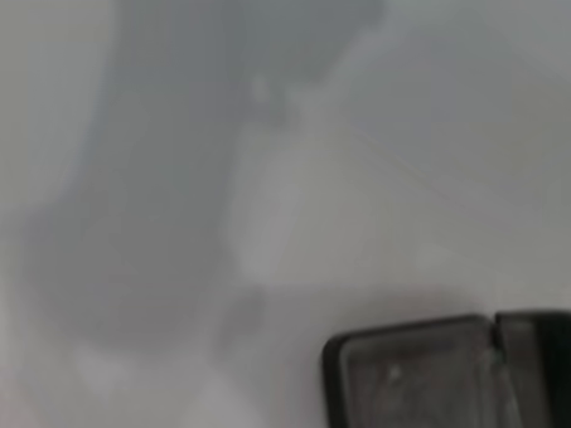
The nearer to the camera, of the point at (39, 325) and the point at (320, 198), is the point at (39, 325).
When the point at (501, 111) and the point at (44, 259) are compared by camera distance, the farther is the point at (501, 111).
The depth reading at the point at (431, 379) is 30.8 cm.
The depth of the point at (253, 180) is 29.7 cm.
